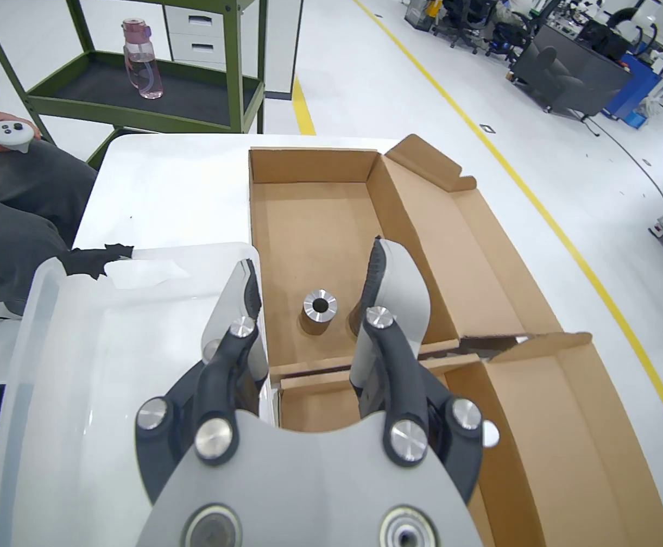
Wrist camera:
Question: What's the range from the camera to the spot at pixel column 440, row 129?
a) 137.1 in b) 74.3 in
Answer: b

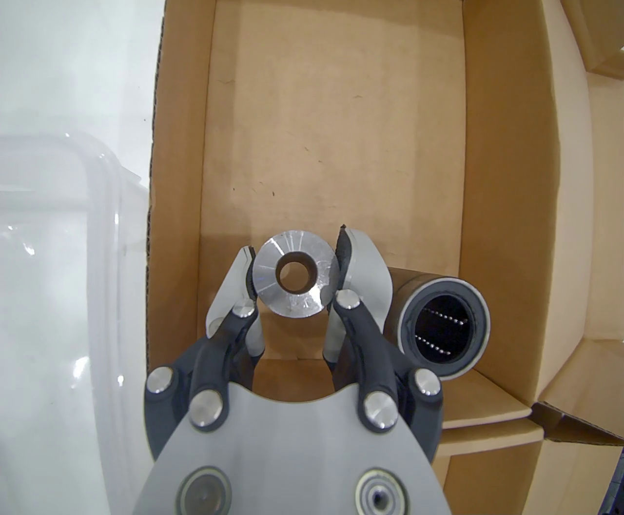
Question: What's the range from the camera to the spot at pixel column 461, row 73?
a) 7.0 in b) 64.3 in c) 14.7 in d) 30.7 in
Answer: a

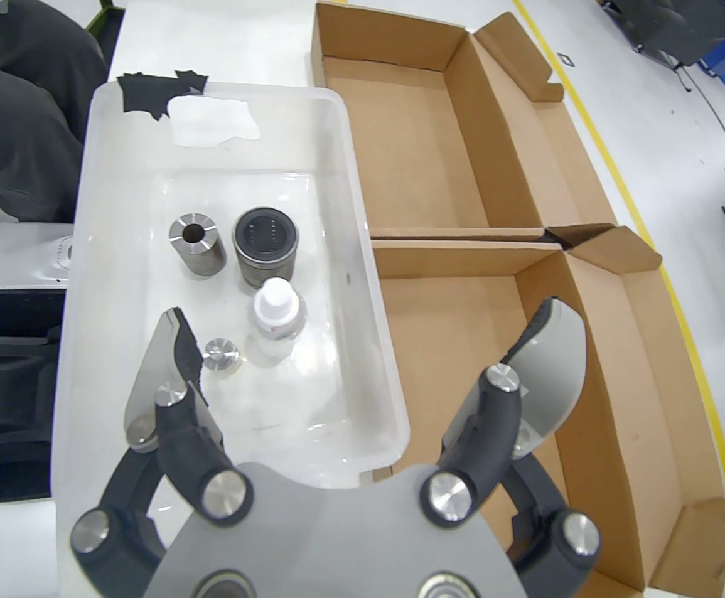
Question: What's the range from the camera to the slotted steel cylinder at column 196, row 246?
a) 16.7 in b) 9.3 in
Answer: b

